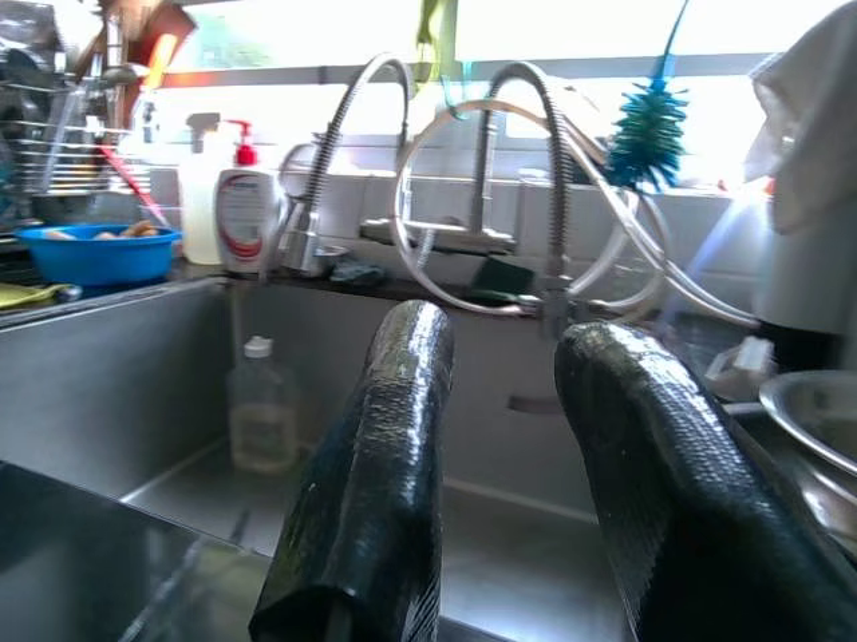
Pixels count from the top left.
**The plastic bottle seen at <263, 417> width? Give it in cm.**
Probably around 7.4cm.

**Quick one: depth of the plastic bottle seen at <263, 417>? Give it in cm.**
It's 63.5cm away.

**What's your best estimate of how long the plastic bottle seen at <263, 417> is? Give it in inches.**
around 6.5in

